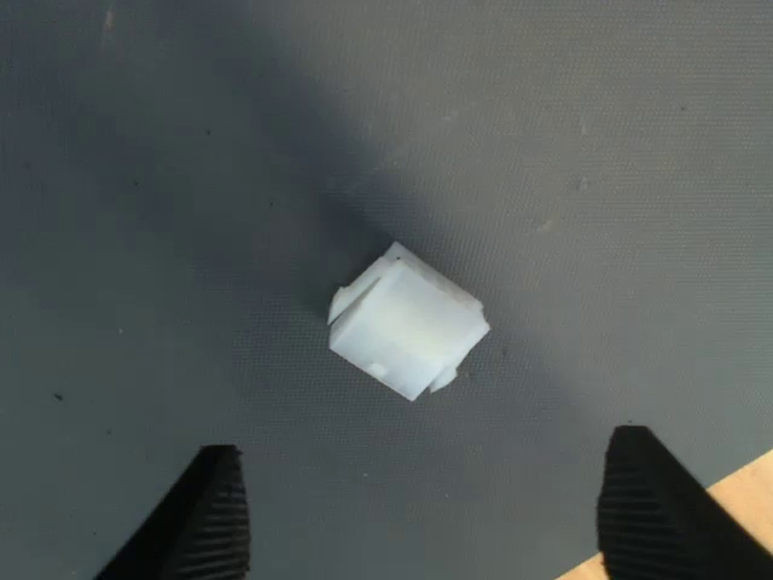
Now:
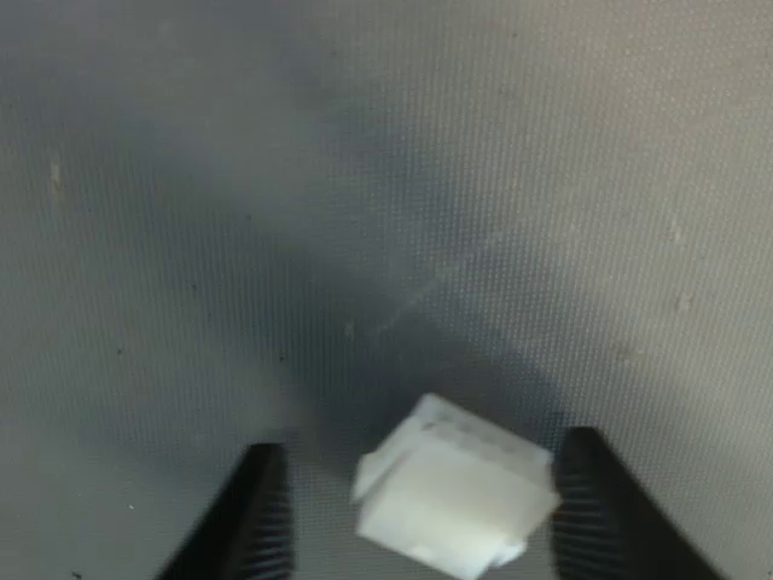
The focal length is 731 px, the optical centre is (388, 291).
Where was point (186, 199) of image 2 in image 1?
[214, 54]
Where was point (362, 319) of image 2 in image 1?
[342, 175]
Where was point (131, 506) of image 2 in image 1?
[125, 326]
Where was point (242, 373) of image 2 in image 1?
[238, 212]
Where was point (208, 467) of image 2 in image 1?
[198, 294]
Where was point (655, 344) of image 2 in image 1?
[560, 217]
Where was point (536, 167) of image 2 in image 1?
[489, 61]
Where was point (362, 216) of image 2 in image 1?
[353, 86]
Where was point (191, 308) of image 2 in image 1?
[204, 150]
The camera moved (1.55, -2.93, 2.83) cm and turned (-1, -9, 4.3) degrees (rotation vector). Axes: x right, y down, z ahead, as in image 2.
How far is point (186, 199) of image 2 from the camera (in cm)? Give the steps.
In image 1: (214, 54)
Lens distortion: small
With the camera's turn undone = (214, 54) rotated by (1, 9, -4.3) degrees = (314, 55)
Shift in y = 55 - 199 = -144 px
Pixels from centre = 55 - 291 = -236 px
Depth = (focal length * move down - pixels from centre * move ahead) / shift = (731 * (-2.93) - (-236) * 2.83) / (-144) = (-2141.83 - (-667.88)) / (-144) = -1473.95 / (-144) = 10.2 cm
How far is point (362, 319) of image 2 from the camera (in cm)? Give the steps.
In image 1: (342, 175)
Lens distortion: small
With the camera's turn undone = (342, 175) rotated by (1, 9, -4.3) degrees = (448, 161)
Shift in y = 161 - 319 = -158 px
Pixels from centre = 161 - 291 = -130 px
Depth = (focal length * move down - pixels from centre * move ahead) / shift = (731 * (-2.93) - (-130) * 2.83) / (-158) = (-2141.83 - (-367.9)) / (-158) = -1773.93 / (-158) = 11.2 cm
